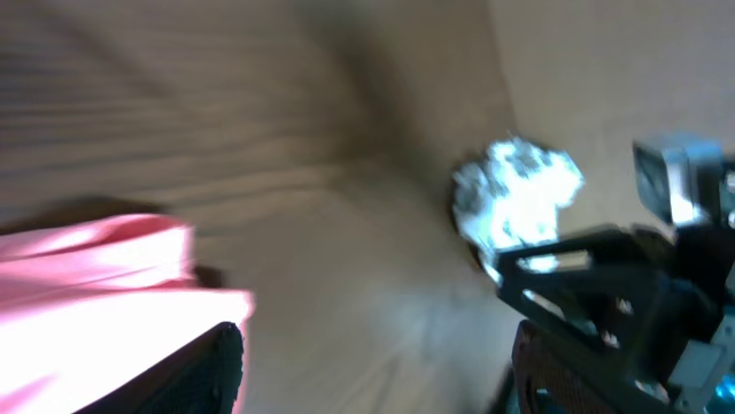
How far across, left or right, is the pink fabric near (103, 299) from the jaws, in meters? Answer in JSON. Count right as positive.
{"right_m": -0.123}

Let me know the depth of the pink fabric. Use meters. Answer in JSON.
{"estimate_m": 0.171}

